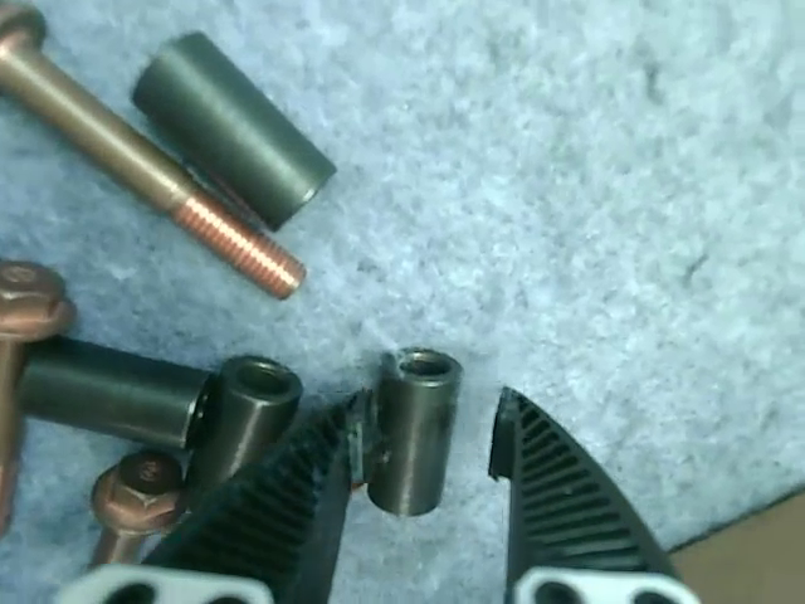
approx. length of the short dark sleeve at (415, 442): 4 centimetres
